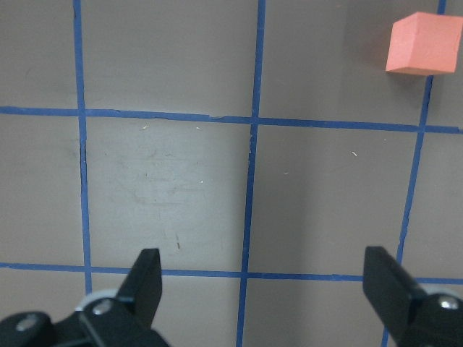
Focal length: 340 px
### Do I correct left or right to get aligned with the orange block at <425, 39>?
right

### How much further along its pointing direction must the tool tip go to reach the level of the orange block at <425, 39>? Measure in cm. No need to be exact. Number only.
28

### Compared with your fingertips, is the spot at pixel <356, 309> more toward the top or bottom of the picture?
bottom

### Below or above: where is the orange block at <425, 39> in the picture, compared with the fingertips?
above

